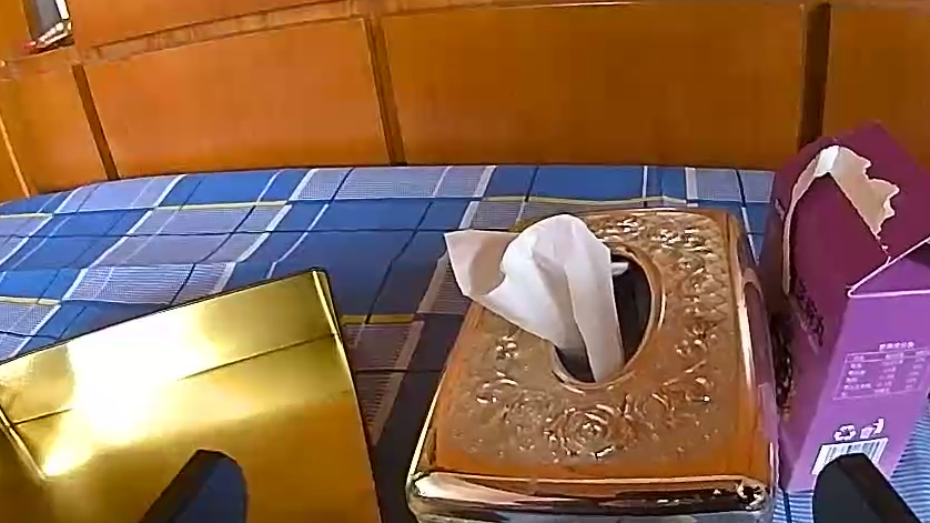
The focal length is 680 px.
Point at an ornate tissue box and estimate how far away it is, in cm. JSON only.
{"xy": [623, 499], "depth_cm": 18.8}
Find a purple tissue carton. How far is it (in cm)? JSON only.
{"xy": [869, 309], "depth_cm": 22.9}
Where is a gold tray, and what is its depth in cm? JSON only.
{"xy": [56, 443], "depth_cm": 35.2}
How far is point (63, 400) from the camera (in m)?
0.371
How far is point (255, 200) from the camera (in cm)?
59.5
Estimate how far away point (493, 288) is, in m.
0.232
